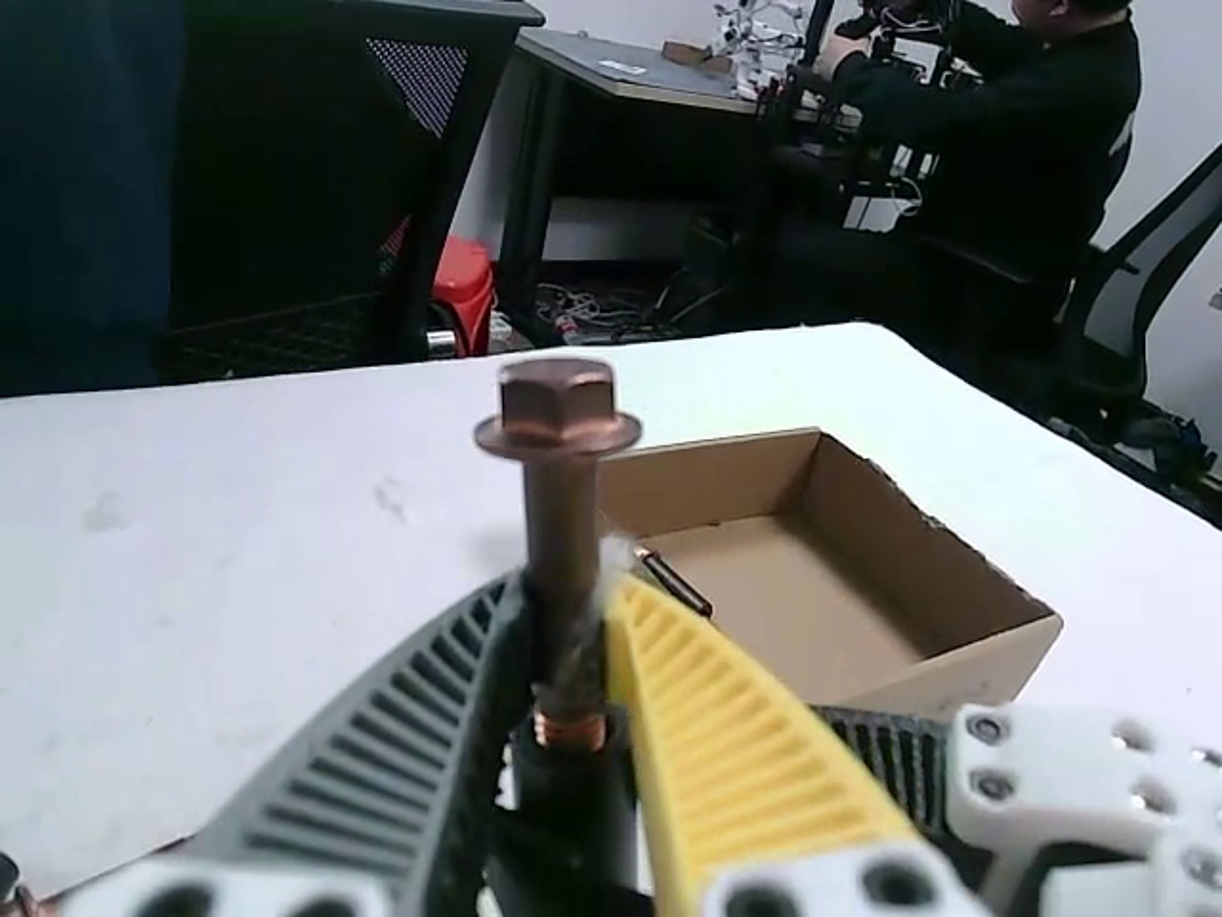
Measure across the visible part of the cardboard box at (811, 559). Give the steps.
Physical size ≈ 15.2 cm
Endpoints: (673, 446), (983, 700)
Apparent size = √((983 − 673)² + (700 − 446)²) = 401 px
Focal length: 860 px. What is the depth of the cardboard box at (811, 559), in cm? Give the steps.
Distance = focal length × physical size ÷ apparent size = 860 × 15.2 ÷ 401 = 32.6 cm
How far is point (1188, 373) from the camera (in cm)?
195.9
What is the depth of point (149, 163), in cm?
37.6
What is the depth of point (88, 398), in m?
0.370
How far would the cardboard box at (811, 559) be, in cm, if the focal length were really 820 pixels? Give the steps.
Distance = focal length × physical size ÷ apparent size = 820 × 15.2 ÷ 401 = 31.1 cm
